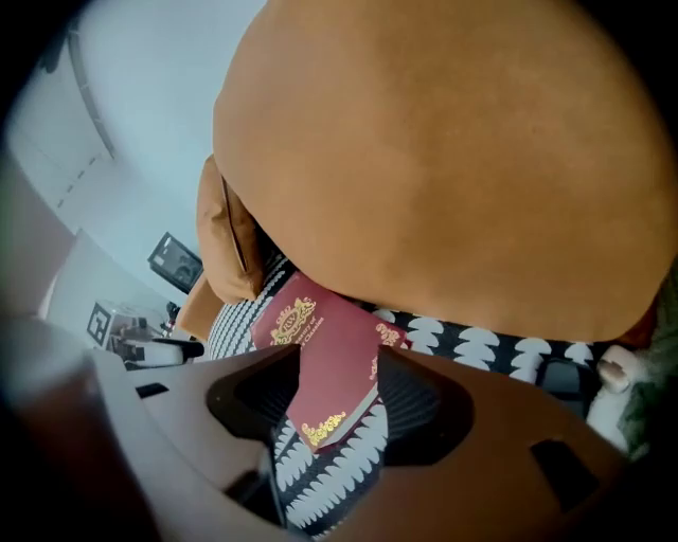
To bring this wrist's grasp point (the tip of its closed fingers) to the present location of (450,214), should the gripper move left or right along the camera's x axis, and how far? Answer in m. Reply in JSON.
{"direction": "right", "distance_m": 0.070}

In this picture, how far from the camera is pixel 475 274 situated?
94mm

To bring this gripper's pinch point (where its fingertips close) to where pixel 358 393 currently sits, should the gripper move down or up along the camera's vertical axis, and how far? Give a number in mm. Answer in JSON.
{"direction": "down", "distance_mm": 76}

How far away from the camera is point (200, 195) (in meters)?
0.414

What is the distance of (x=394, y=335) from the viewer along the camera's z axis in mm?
165

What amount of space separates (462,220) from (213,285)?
1.802 ft

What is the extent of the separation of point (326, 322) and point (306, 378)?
7.9cm

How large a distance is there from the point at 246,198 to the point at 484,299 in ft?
0.988

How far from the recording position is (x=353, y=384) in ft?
0.489

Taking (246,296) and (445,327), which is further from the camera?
(246,296)

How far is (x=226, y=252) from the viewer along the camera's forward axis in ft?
1.248

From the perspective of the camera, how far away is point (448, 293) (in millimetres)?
127

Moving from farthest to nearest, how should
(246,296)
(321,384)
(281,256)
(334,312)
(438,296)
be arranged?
(281,256) → (246,296) → (334,312) → (321,384) → (438,296)

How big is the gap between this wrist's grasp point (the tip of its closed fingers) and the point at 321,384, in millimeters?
103

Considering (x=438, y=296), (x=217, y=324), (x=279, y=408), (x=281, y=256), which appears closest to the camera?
(x=279, y=408)

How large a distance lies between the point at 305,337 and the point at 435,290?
7.15 inches

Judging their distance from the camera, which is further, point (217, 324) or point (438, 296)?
point (217, 324)

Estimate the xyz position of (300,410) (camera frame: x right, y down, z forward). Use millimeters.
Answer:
(-47, 171, 153)

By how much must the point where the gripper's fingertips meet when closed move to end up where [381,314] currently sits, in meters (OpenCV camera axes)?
(0.071, 0.017, 0.129)

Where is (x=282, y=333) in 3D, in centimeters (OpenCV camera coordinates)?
(-9.7, 11.0, 25.1)

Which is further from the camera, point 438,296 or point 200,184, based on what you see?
point 200,184

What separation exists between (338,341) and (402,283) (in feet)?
0.353

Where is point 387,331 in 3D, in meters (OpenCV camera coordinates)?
(0.054, 0.072, 0.172)

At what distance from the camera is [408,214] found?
93 millimetres

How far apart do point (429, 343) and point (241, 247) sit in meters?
0.470

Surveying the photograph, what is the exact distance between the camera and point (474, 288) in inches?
4.09

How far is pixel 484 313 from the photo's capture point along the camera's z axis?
11.8 cm
